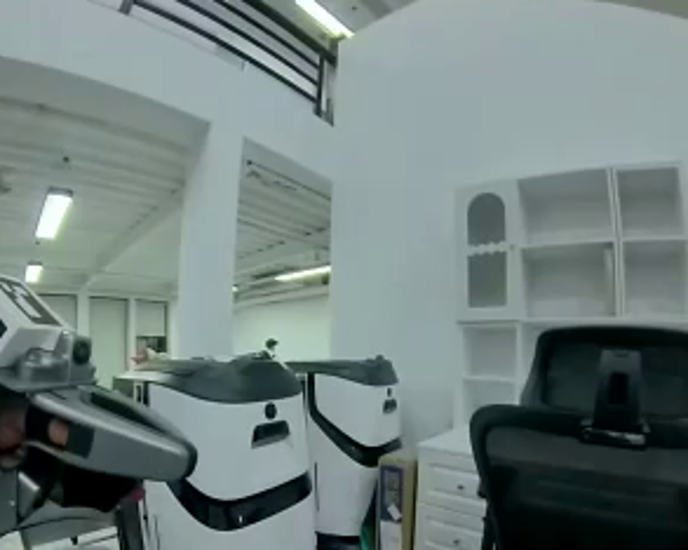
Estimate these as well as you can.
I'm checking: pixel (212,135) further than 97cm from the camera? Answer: Yes
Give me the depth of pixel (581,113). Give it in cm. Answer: 155.3cm
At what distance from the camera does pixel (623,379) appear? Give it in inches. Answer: 15.8in
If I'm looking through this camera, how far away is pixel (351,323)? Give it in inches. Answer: 91.7in
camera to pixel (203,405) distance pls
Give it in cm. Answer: 92.4cm
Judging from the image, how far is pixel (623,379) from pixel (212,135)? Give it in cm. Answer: 212.4cm
